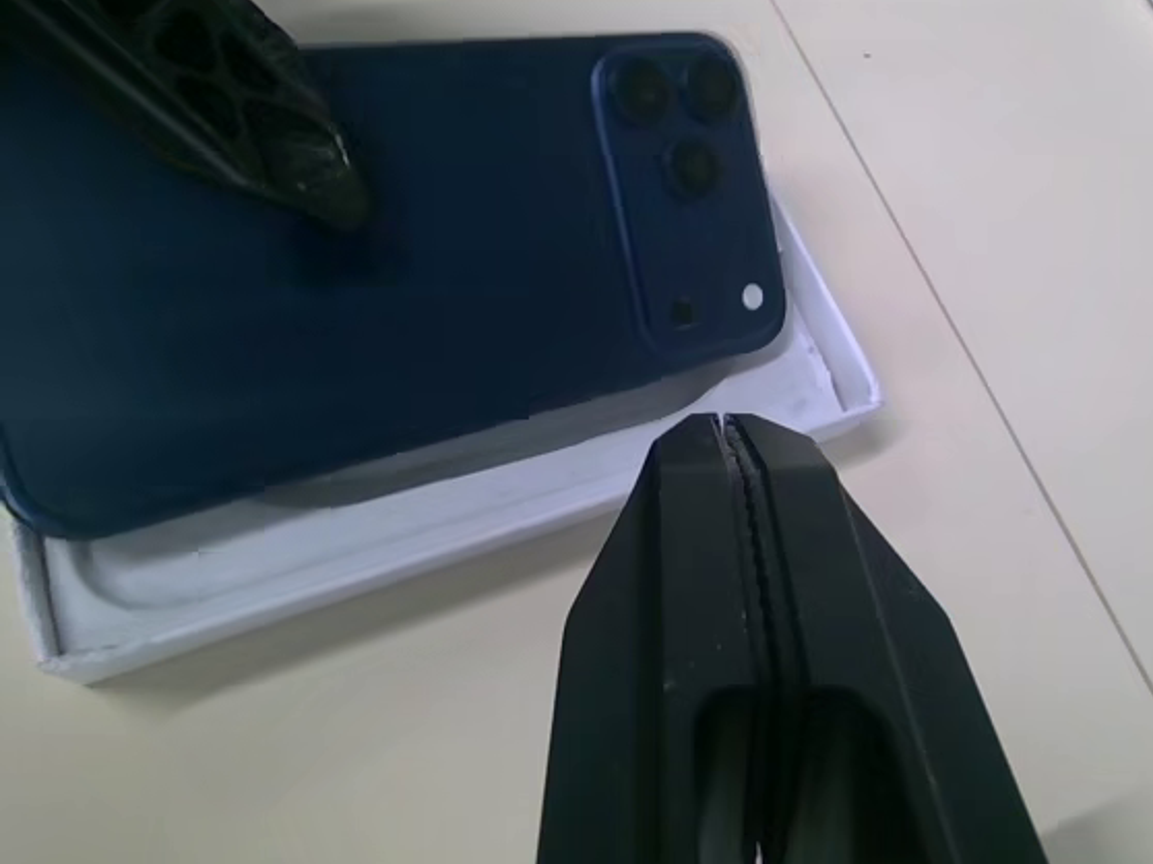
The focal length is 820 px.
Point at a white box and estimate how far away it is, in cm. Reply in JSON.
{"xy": [445, 509], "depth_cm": 17.2}
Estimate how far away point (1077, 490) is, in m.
0.245
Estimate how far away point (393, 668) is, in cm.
16.0
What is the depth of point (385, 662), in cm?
16.0
